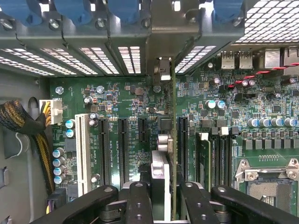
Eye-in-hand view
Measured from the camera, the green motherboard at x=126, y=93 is 191 millimetres away.
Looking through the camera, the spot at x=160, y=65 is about 118 millimetres away.
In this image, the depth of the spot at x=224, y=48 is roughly 104 millimetres.
